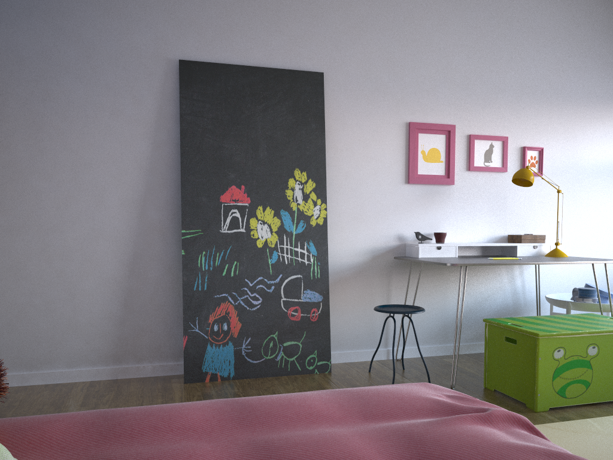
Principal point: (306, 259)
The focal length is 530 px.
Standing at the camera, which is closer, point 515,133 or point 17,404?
point 17,404

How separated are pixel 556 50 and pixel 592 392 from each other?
2718 millimetres

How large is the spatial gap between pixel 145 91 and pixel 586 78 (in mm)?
3401

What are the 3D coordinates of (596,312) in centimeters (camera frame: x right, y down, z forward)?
(241, 45, 440)

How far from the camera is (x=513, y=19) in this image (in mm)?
4025

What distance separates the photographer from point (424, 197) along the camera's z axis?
390cm

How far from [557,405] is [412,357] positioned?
4.13 ft

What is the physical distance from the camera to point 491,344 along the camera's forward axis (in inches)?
123

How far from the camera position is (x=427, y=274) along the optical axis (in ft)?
12.9

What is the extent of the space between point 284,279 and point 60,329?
4.65 ft

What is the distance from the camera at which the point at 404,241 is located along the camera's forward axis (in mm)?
3871

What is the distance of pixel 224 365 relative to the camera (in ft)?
10.9

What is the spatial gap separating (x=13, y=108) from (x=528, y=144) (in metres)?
3.59

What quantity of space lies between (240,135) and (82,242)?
1.19 metres

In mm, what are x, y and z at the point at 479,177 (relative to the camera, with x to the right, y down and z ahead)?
(1314, -618, 4019)

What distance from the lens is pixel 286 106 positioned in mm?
3512

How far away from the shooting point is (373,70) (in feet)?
12.2

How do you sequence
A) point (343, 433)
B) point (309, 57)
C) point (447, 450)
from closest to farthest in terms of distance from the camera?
point (447, 450) → point (343, 433) → point (309, 57)

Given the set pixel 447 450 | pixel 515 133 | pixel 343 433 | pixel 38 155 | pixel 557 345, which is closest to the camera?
pixel 447 450

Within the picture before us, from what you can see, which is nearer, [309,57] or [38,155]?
[38,155]

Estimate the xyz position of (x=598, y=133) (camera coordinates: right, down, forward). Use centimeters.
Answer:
(237, -102, 431)

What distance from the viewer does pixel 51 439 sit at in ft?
4.04

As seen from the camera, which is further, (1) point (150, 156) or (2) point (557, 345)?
(1) point (150, 156)
